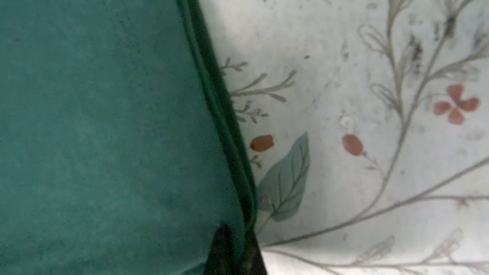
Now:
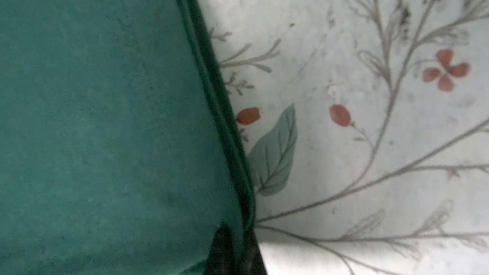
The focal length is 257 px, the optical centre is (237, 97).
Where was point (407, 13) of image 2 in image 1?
[419, 49]
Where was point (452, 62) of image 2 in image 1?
[463, 97]
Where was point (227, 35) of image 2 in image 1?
[243, 65]
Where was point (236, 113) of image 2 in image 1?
[249, 138]
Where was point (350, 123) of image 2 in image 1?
[362, 152]
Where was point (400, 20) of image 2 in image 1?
[413, 56]
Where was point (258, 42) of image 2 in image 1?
[273, 72]
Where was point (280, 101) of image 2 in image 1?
[294, 130]
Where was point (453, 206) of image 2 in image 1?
[463, 235]
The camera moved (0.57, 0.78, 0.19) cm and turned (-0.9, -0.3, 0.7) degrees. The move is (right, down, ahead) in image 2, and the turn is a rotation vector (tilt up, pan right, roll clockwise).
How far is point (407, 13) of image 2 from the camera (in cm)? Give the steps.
In image 1: (419, 49)
Lens distortion: small, but non-square pixels can throw off triangulation
Depth ≈ 7.7 cm
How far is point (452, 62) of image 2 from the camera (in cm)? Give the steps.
In image 1: (463, 97)
Lens distortion: small
Corrected for the turn = (463, 97) rotated by (0.9, 0.3, -0.7) degrees = (465, 90)
Shift in y = 90 - 62 = 28 px
Pixels from centre = 90 - 97 = -7 px
Depth = (focal length * move down - pixels from centre * move ahead) / shift = (257 * 0.78 - (-7) * 0.19) / 28 = (200.46 - (-1.33)) / 28 = 201.79 / 28 = 7.2 cm
